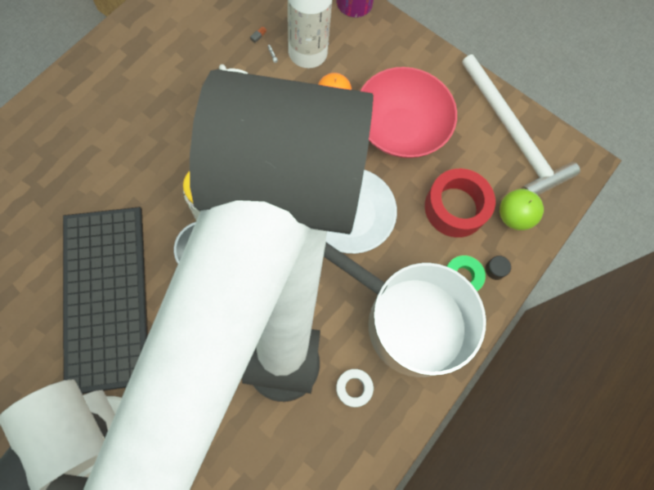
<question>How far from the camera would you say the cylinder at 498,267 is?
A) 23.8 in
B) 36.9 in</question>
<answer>B</answer>
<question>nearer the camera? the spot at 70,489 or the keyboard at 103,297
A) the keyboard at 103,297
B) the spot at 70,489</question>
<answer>B</answer>
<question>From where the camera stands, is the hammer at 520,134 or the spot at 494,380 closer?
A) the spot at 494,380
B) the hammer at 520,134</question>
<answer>B</answer>
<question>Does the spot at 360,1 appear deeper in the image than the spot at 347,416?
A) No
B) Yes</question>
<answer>B</answer>
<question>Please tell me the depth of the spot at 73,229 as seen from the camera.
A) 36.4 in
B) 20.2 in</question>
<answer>A</answer>
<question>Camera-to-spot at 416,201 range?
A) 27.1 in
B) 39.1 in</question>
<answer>B</answer>
